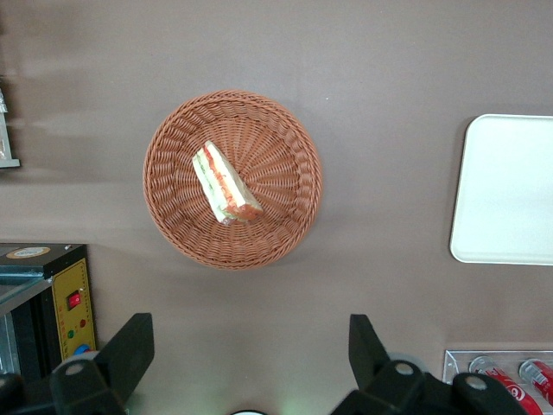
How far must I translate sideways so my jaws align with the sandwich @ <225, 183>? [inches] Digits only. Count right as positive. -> -2.6
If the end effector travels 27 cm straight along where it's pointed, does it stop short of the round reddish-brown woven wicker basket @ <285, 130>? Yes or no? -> yes
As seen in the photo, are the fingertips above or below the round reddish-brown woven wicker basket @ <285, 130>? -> below
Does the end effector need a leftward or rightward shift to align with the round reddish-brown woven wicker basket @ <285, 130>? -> right
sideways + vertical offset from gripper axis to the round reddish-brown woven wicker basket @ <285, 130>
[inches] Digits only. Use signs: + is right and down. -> 1.0, -4.7
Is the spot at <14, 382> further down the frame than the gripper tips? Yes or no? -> yes
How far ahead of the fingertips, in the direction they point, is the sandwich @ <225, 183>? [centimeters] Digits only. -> 34.9
